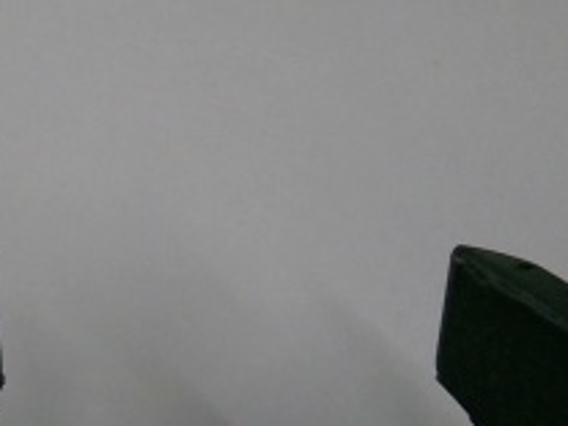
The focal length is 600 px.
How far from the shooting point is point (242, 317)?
0.16m

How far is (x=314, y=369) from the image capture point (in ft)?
0.50

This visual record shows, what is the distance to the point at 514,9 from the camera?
11.87 inches

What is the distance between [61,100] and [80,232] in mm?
55

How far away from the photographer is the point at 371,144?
21.4 cm

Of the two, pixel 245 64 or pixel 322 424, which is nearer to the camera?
pixel 322 424

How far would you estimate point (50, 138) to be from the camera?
6.93 inches

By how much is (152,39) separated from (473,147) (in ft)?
0.40

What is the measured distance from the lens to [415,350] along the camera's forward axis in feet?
0.54

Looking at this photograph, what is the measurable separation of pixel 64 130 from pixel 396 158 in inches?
4.35

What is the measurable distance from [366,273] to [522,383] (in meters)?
0.09

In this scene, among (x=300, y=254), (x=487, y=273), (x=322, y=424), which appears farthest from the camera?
(x=300, y=254)

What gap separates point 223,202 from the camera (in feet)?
0.59

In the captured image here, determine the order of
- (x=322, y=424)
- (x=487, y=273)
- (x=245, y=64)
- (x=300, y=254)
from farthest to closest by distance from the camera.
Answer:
(x=245, y=64)
(x=300, y=254)
(x=322, y=424)
(x=487, y=273)

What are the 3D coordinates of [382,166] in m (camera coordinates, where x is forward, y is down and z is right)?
(0.208, -0.015, 0.031)

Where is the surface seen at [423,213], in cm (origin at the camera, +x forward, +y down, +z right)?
(19.9, 0.0, 4.3)

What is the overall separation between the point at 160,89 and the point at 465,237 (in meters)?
0.11

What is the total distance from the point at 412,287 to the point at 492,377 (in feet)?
0.28

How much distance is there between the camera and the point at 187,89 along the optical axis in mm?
208

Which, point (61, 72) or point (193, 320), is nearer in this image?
point (193, 320)

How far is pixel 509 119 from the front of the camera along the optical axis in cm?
24.3

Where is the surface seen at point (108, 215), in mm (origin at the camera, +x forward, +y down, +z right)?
(164, 1, -50)

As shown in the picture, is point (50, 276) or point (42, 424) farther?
point (50, 276)
